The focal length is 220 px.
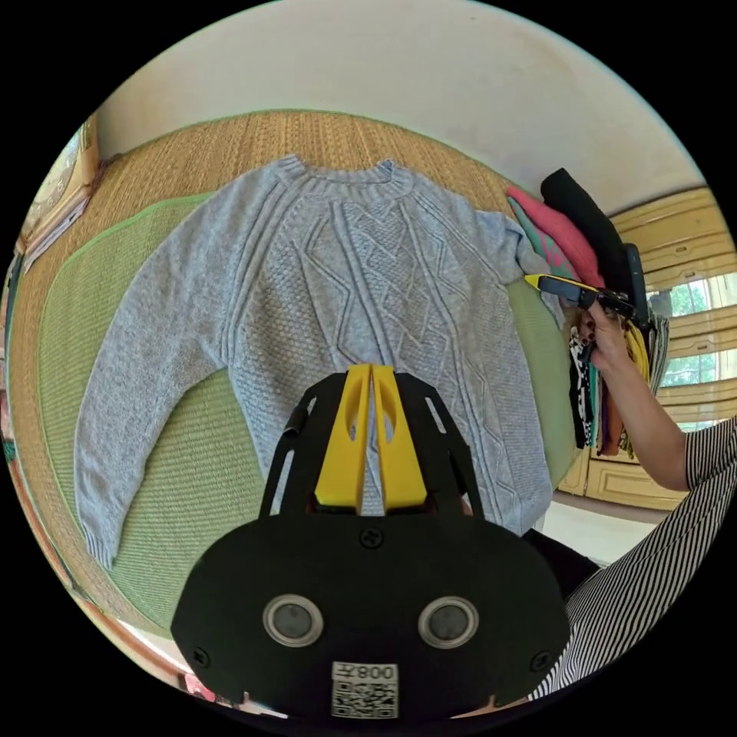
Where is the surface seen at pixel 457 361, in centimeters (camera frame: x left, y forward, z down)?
(-11.8, 28.3, -2.0)

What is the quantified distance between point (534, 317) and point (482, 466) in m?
0.339

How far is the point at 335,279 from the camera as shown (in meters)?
0.229

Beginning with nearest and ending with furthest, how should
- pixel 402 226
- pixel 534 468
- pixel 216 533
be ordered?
pixel 216 533 < pixel 402 226 < pixel 534 468

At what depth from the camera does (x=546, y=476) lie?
1.207 feet

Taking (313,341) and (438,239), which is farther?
(438,239)

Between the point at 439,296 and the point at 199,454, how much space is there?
34.9 cm

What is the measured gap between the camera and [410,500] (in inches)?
2.42

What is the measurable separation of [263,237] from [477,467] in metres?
0.424

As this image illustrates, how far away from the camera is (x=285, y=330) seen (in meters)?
0.206

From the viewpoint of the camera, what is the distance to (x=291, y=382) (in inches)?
8.15

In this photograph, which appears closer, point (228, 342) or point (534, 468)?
point (228, 342)

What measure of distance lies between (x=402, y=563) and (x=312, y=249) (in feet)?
0.886

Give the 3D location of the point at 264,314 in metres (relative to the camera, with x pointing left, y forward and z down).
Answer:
(0.108, 0.197, -0.062)

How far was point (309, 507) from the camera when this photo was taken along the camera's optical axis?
5.9 centimetres

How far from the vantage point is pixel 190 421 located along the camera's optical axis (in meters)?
0.172

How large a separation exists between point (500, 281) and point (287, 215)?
36.3 cm

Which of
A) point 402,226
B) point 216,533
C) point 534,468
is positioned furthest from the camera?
point 534,468

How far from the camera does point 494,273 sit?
32.9 centimetres

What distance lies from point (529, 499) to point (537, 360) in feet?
0.968

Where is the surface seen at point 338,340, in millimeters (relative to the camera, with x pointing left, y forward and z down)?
(35, 229, -38)

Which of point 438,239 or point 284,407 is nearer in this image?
point 284,407

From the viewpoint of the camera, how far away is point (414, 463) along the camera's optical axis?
0.072m
